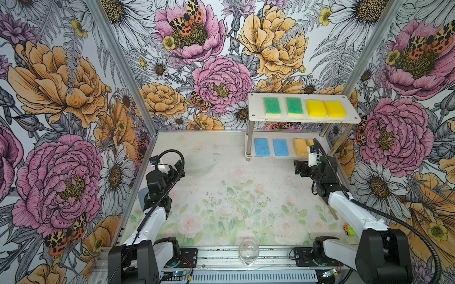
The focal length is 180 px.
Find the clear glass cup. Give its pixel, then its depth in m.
(248, 250), 0.783 m
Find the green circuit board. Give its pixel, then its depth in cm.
(333, 271), 72.1 cm
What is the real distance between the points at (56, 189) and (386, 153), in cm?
127.1
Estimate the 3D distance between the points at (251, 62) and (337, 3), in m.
0.420
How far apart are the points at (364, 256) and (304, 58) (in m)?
0.869
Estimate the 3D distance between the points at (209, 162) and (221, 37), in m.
0.659
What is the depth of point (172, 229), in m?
0.829
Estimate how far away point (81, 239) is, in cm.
66.9
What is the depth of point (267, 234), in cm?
81.7
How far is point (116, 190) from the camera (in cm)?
87.8
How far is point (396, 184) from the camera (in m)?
0.747
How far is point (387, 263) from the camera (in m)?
0.419
